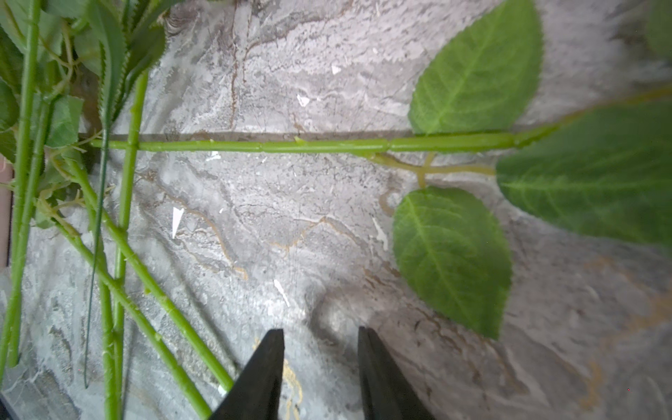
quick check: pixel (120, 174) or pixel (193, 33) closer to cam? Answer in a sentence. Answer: It's pixel (193, 33).
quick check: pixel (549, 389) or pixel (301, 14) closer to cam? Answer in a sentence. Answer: It's pixel (549, 389).
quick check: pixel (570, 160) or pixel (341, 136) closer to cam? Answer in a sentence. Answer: It's pixel (570, 160).
